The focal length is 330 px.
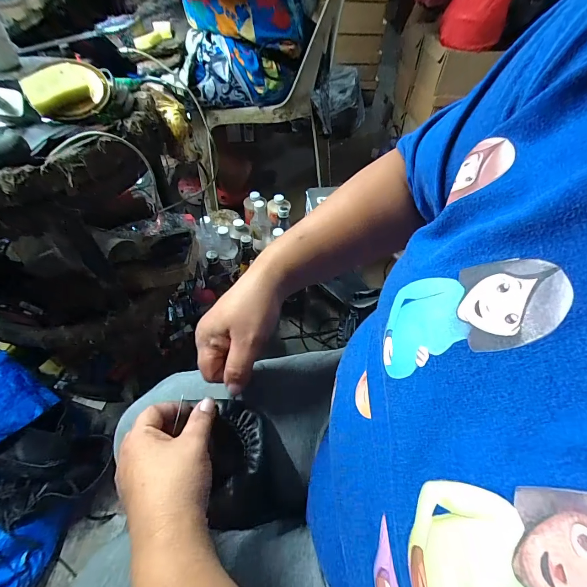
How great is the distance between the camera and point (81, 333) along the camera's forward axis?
560 mm

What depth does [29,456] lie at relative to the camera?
57.1 cm

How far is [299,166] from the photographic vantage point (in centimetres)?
147.5

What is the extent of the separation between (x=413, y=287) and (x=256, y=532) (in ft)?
0.864

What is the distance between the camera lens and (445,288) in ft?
0.546

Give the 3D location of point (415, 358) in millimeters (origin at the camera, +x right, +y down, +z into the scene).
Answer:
(61, 32, 164)

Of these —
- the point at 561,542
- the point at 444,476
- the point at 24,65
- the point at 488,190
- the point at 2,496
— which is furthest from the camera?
the point at 2,496

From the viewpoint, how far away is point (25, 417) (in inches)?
23.19

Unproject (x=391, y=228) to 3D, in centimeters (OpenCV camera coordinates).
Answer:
(9.3, -6.2, 31.1)

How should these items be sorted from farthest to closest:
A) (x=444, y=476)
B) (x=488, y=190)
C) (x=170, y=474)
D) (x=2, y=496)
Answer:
(x=2, y=496)
(x=170, y=474)
(x=488, y=190)
(x=444, y=476)

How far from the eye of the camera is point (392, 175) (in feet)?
1.028

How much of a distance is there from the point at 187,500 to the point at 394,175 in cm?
31.4

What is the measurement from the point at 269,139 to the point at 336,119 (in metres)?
0.312

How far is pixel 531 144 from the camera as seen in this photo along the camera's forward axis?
0.168 metres

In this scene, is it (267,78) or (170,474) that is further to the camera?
(267,78)

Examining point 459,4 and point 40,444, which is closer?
point 40,444

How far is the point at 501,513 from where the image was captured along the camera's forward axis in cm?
11.4

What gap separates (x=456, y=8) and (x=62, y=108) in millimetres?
912

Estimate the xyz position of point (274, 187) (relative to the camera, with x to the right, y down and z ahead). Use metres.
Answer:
(-0.078, -0.425, 1.307)

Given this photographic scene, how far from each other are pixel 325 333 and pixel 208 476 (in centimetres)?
67.6

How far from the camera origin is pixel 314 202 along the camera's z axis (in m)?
0.897

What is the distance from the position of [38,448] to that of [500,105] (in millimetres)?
790

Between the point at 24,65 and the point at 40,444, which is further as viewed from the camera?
the point at 40,444
